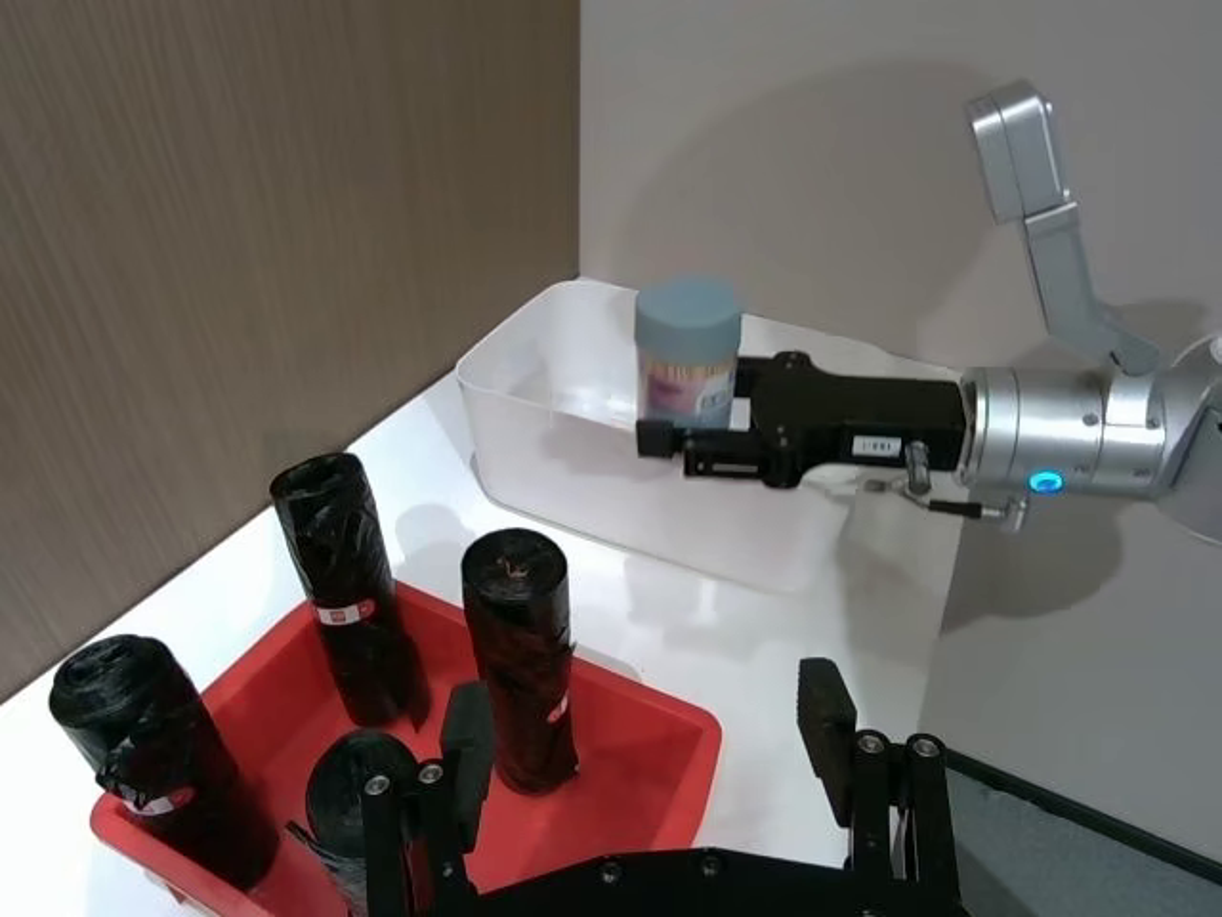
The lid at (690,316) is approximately 4.6 cm in width.
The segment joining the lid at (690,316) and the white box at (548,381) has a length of 36.5 cm.
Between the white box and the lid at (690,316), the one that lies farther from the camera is the white box.
